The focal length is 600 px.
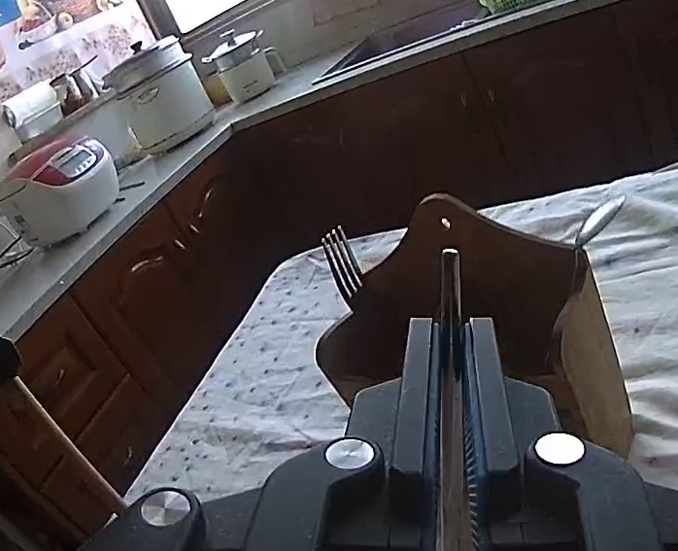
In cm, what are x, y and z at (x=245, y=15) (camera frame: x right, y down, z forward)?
(-37.4, -94.3, 205.7)

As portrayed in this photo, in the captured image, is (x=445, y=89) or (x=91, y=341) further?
(x=445, y=89)

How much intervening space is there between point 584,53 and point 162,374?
119.9cm

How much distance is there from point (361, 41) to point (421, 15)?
0.213m

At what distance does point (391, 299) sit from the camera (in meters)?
0.358

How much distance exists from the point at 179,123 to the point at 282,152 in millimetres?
343

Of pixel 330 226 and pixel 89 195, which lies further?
pixel 330 226

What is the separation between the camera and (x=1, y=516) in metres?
1.024

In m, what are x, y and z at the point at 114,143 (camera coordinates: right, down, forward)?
(-0.787, -0.423, 1.931)

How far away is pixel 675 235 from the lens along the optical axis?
45.2 cm

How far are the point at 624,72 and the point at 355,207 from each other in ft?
2.646

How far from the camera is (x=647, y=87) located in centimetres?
114.3

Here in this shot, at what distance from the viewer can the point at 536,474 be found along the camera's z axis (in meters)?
0.073

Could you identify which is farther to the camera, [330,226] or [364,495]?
[330,226]

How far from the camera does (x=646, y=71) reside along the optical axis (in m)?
1.121

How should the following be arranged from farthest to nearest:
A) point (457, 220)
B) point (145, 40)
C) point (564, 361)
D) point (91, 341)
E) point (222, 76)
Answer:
point (145, 40)
point (222, 76)
point (91, 341)
point (457, 220)
point (564, 361)

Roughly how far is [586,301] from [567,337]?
0.106 ft

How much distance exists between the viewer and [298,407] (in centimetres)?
53.4

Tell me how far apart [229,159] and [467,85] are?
2.291 feet

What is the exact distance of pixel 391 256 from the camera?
349 mm

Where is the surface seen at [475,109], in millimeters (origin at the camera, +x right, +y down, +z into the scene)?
(318, -388, 1342)

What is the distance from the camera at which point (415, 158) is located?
4.880 feet

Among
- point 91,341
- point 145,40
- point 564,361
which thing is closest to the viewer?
point 564,361
